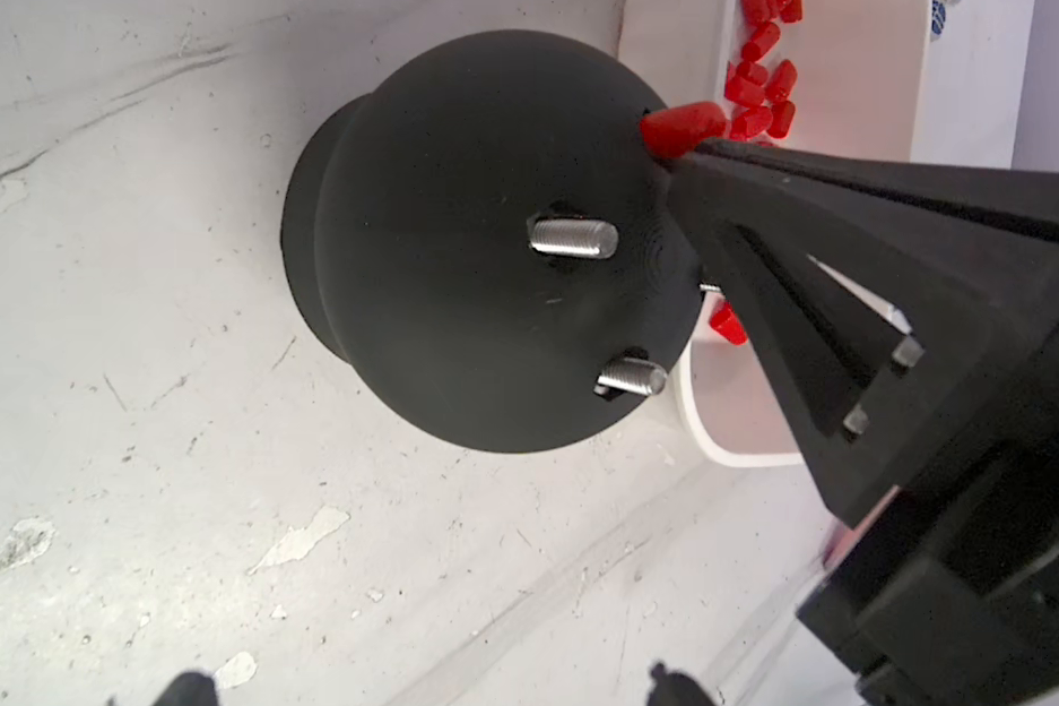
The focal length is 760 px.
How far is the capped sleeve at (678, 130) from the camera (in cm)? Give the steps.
Actual size ≈ 2.0 cm
Opposite edges: (645, 142), (726, 115)
Size in the image = √((726 - 645)² + (142 - 115)²) = 85 px
Distance from the camera = focal length · actual size / size in the image = 760 · 2.0 / 85 = 17.9 cm
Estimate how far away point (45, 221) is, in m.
0.216
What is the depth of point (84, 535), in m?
0.230
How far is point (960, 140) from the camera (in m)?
0.560
